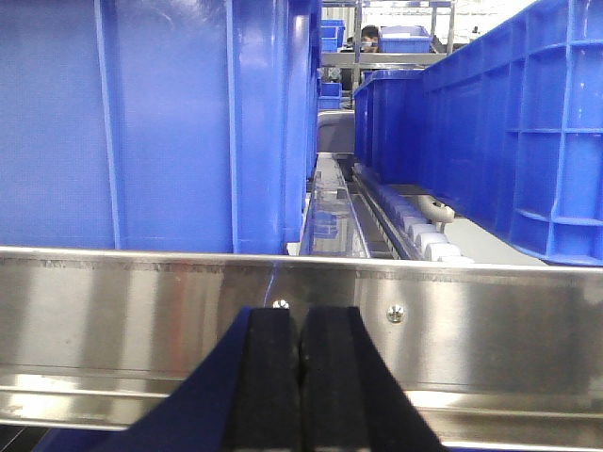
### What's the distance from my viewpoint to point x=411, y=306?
That's 243 mm.

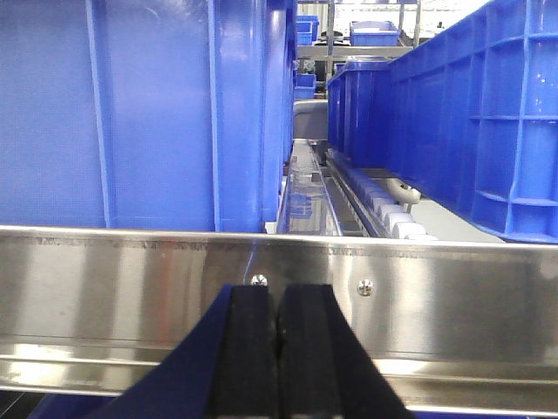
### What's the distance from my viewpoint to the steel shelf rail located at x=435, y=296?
That's 239 mm.

